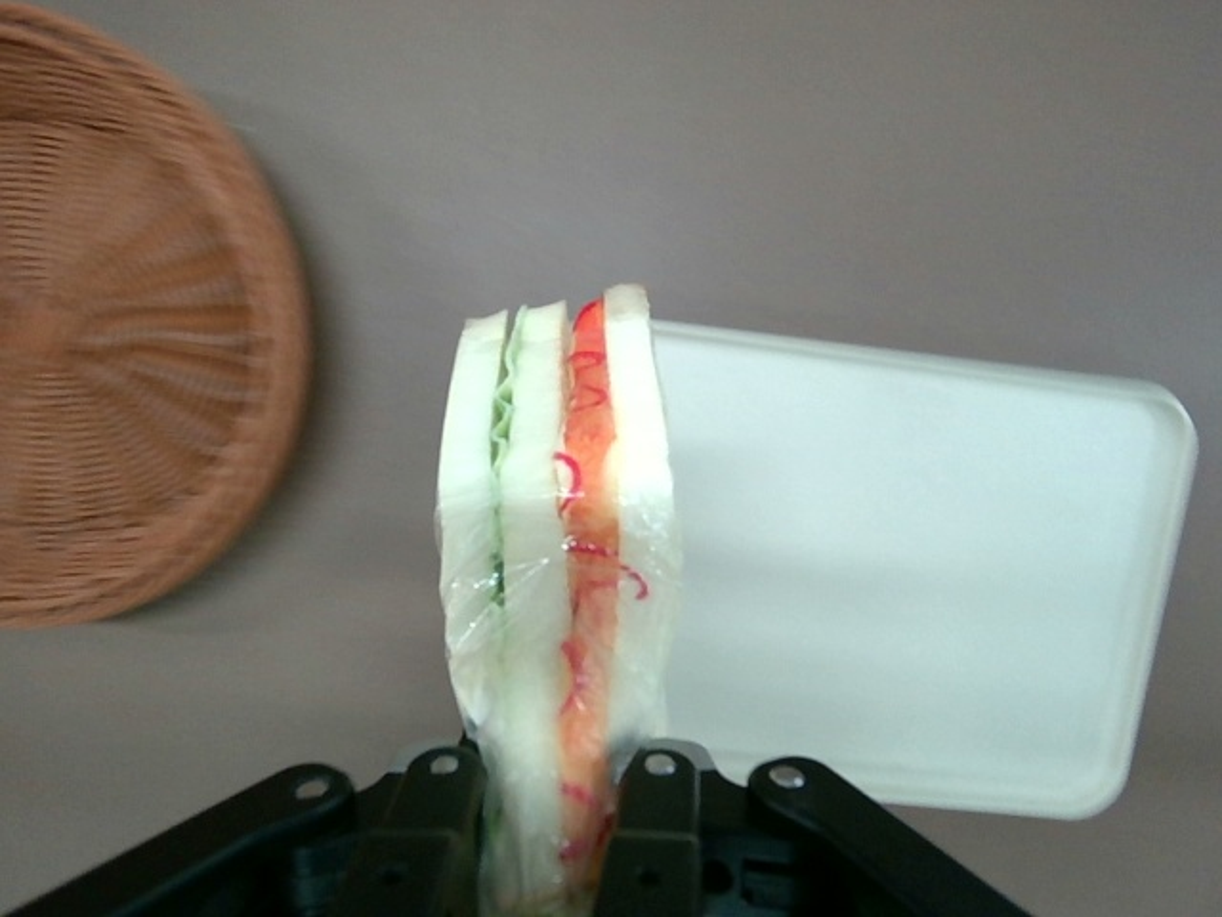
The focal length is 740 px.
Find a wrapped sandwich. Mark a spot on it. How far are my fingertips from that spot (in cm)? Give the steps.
Where the fingertips would meet: pixel (561, 705), depth ≈ 16.3 cm
Wrapped sandwich: pixel (554, 574), depth ≈ 13.0 cm
Forward = object depth − fingertip depth = 13.0 − 16.3 = -3.3 cm
Right of the fingertips ≈ 0.1 cm
Down from the fingertips ≈ -3.4 cm
Straight-line distance = √(forward² + right² + down²) = √((-3.3)² + 0.1² + (-3.4)²) = 4.7 cm
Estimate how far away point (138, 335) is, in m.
0.388
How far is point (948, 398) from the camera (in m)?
0.432
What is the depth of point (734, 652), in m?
0.441
